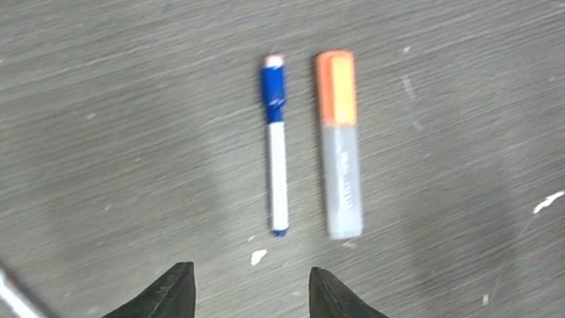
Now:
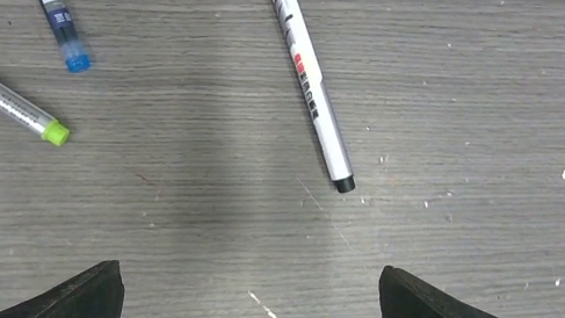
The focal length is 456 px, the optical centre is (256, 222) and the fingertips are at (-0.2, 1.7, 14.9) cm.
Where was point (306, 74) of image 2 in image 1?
out of view
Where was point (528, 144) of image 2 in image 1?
[212, 251]
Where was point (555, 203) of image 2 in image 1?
[256, 285]
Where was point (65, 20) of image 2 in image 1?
out of view
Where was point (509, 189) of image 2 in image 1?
[212, 290]
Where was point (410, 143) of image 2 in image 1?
[109, 291]
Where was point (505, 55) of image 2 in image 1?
[159, 195]
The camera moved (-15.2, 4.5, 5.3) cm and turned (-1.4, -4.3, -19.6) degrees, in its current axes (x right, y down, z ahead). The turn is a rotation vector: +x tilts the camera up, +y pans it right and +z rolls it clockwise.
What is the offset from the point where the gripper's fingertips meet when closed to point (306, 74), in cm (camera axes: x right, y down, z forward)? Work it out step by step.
Same point in image 1: out of view, so can't triangulate
Estimated depth ≈ 20.4 cm
Right of the camera = (x - centre x) × depth / focal length = (306 - 256) × 20.4 / 456 = 2.2 cm
Down from the camera = (y - centre y) × depth / focal length = (74 - 222) × 20.4 / 456 = -6.6 cm
From the fingertips = (right, down, depth) - fingertips = (2.2, -6.6, 20.4) - (-0.2, 1.7, 14.9) = (2.4, -8.3, 5.5) cm
Would the fingertips close on that exact spot? no
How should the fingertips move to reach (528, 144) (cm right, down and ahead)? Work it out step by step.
Same point in image 1: (212, 251)
Lens distortion: small
Corrected for the turn = (212, 251) rotated by (1.4, 4.3, 19.6) degrees = (240, 229)
Parallax in x = 240 - 528 = -288 px
Pixels from centre = 240 - 256 = -16 px
Depth = (focal length × move right - pixels from centre × move ahead) / parallax = (456 × (-15.2) - (-16) × 5.3) / (-288) = (-6931.2 - (-84.8)) / (-288) = -6846.4 / (-288) = 23.8 cm
Right of the camera ≈ 14.4 cm
Down from the camera ≈ -4.1 cm
From the fingertips = (right, down, depth) - fingertips = (14.4, -4.1, 23.8) - (-0.2, 1.7, 14.9) = (14.6, -5.8, 8.9) cm
Would the fingertips close on that exact spot? no
